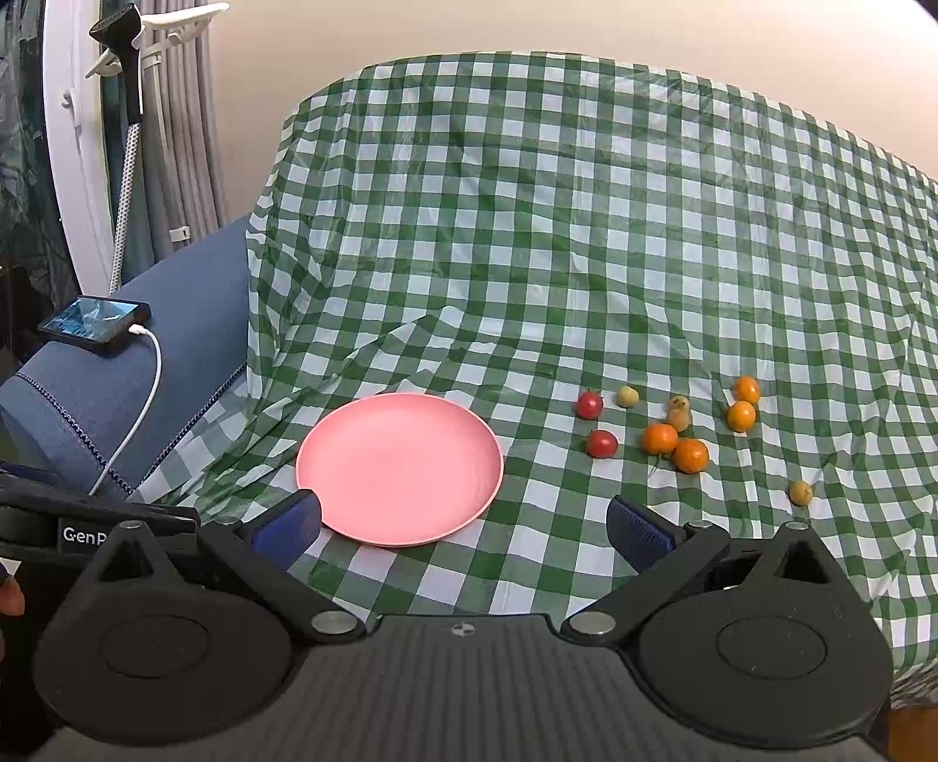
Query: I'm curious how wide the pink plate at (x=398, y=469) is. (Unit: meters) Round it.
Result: 0.20 meters
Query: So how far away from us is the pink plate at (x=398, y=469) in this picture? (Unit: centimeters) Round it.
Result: 43 centimeters
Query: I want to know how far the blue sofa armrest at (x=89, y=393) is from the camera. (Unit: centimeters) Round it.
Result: 29 centimeters
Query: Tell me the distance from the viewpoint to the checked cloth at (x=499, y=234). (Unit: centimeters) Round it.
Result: 66 centimeters
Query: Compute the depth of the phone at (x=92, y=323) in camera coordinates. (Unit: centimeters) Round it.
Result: 33 centimeters
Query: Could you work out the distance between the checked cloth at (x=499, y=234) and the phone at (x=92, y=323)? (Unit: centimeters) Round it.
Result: 58 centimeters
